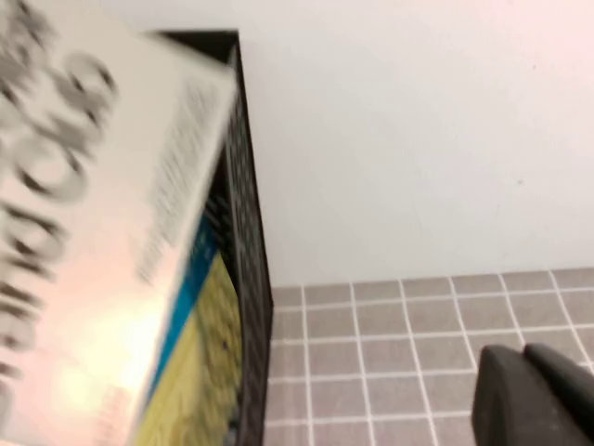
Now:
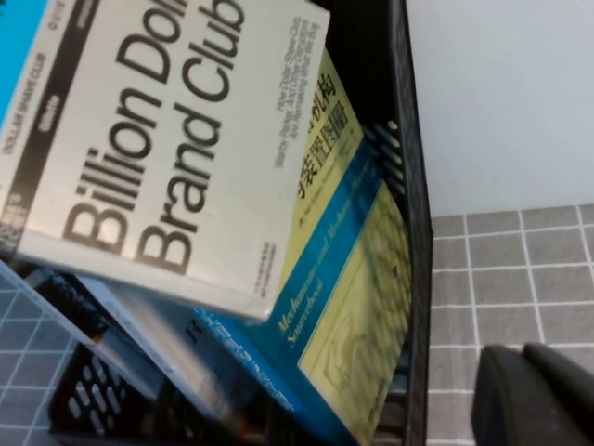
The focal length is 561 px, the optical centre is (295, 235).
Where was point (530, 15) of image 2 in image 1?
[355, 107]
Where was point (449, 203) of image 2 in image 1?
[289, 274]
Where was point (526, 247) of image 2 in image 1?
[356, 319]
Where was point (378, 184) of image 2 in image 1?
[214, 255]
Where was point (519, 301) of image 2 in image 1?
[349, 372]
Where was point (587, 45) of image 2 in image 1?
[405, 138]
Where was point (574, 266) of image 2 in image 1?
[397, 338]
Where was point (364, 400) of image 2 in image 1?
out of view
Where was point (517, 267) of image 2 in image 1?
[348, 338]
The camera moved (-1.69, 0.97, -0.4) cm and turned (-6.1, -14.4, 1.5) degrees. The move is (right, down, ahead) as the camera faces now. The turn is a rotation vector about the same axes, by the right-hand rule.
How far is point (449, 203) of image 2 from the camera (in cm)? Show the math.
In image 1: (289, 274)
Lens distortion: small
Without the rotation = (289, 274) rotated by (6.1, 14.4, -1.5) degrees = (433, 212)
Parallax in x = 433 - 449 = -16 px
Pixels from centre = 433 - 295 = 138 px
Depth = (focal length × move right - pixels from centre × move ahead) / parallax = (561 × (-1.69) - 138 × (-0.4)) / (-16) = (-948.09 - (-55.2)) / (-16) = -892.89 / (-16) = 55.8 cm
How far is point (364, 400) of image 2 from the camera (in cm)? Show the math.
In image 1: out of view, so can't triangulate
Depth ≈ 41.8 cm
